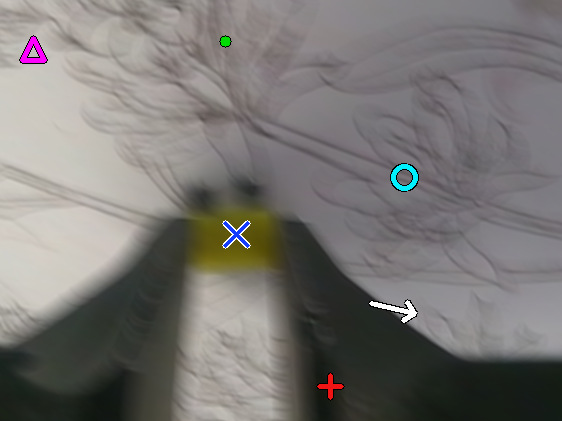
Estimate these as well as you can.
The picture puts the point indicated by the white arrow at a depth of 16.6 centimetres.
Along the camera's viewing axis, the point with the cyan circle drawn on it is 15.1 centimetres out.
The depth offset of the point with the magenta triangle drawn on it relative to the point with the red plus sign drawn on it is 6.8 centimetres.
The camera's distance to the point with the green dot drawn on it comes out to 13.6 centimetres.
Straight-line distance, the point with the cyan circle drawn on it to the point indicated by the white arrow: 3.4 centimetres.
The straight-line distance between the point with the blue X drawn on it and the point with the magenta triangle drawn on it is 5.6 centimetres.
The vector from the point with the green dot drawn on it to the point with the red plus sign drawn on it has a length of 8.6 centimetres.
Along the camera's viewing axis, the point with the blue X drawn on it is 14.9 centimetres out.
